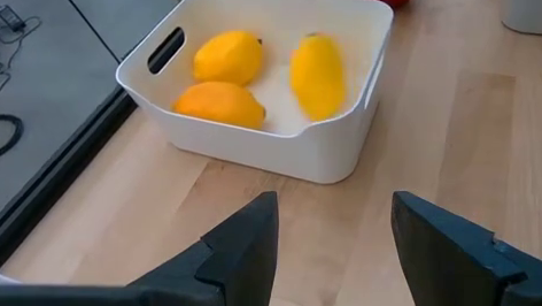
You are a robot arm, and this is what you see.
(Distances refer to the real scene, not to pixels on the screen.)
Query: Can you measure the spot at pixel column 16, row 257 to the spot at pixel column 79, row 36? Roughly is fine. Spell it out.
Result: two hundred twenty-four centimetres
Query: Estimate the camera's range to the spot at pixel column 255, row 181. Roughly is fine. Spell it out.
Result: thirty-one centimetres
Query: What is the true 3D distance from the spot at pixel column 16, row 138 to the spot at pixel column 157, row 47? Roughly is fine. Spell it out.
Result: one hundred seventy-five centimetres
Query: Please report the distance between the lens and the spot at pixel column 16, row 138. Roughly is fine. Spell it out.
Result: one hundred seventy-five centimetres
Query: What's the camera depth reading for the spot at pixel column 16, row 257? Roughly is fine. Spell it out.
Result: thirty-one centimetres
